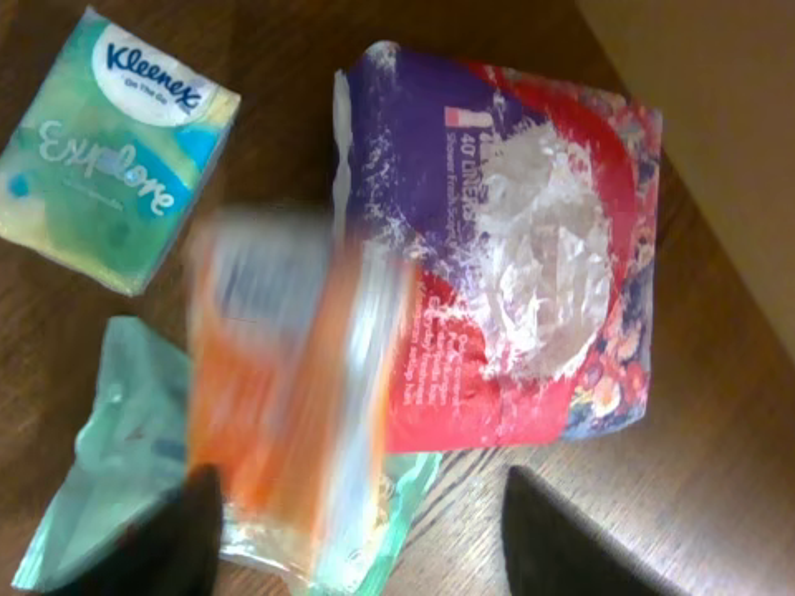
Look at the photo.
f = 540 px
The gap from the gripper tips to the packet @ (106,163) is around 12.8 cm.
